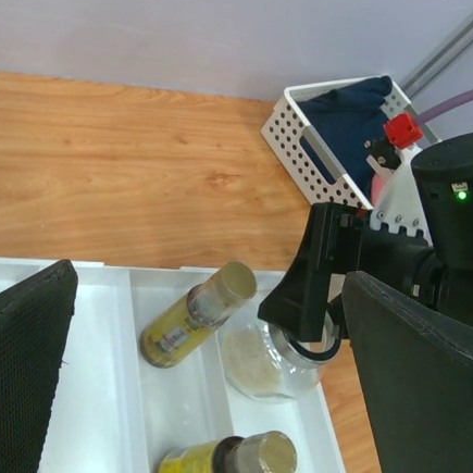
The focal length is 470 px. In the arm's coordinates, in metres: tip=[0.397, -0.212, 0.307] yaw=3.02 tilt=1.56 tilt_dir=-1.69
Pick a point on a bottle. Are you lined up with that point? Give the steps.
Bottle: pixel (175, 334)
Where the gripper would land if it went straight down: (44, 456)
Offset right in the image ≈ 0.071 m
Offset up in the image ≈ 0.086 m
Image right, in the arm's axes = (cos(yaw), sin(yaw)) = (cos(3.02), sin(3.02)) = (-0.993, 0.121)
Image up, in the arm's axes = (-sin(yaw), cos(yaw)) = (-0.121, -0.993)
Move = offset right * image right + offset up * image up = 0.071 * (-0.993, 0.121) + 0.086 * (-0.121, -0.993) = (-0.081, -0.077) m
New position = tip + move = (0.397, -0.212) + (-0.081, -0.077) = (0.316, -0.289) m
Distance to move = sqrt((-0.081)^2 + (-0.077)^2) = 0.112 m
Lined up (within 0.02 m)? 0.112 >= 0.02, so no
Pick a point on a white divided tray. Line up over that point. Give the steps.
White divided tray: pixel (136, 410)
Where the gripper would land if it went straight down: (44, 456)
Offset right in the image ≈ 0.063 m
Offset up in the image ≈ 0.039 m
Image right, in the arm's axes = (cos(yaw), sin(yaw)) = (cos(3.02), sin(3.02)) = (-0.993, 0.121)
Image up, in the arm's axes = (-sin(yaw), cos(yaw)) = (-0.121, -0.993)
Move = offset right * image right + offset up * image up = 0.063 * (-0.993, 0.121) + 0.039 * (-0.121, -0.993) = (-0.067, -0.031) m
New position = tip + move = (0.397, -0.212) + (-0.067, -0.031) = (0.330, -0.243) m
Distance to move = sqrt((-0.067)^2 + (-0.031)^2) = 0.074 m
Already lined up (within 0.02 m)? 0.074 >= 0.02, so no
